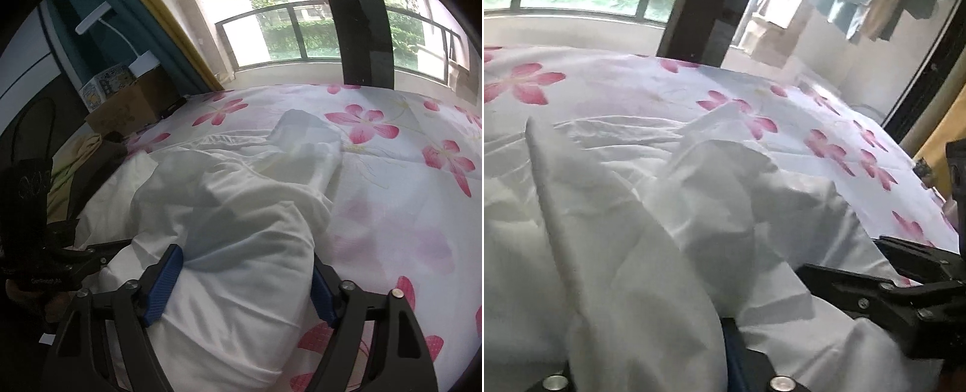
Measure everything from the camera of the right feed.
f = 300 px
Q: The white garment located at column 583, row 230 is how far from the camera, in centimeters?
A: 9.1
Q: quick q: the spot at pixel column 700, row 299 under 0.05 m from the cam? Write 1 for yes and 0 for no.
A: 0
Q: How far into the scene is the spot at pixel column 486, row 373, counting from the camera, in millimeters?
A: 71
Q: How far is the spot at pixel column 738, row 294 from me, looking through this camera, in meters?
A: 0.115
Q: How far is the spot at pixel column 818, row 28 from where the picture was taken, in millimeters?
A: 1941
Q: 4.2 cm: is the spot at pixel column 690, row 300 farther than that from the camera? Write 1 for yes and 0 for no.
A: 1
